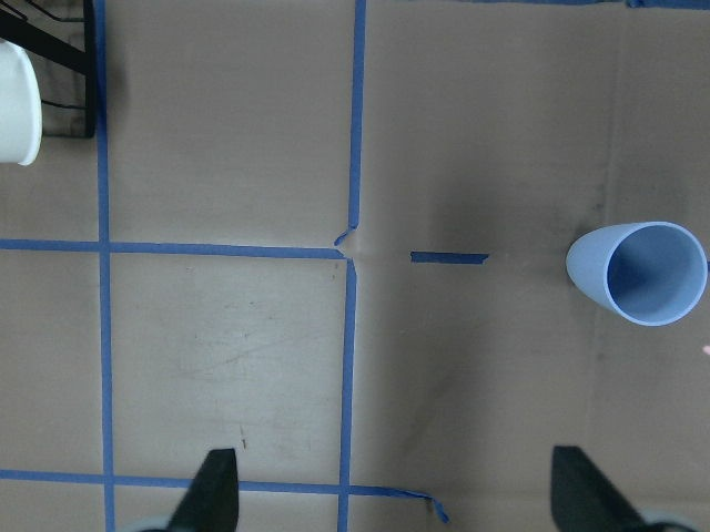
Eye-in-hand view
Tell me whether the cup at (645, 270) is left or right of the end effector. Right
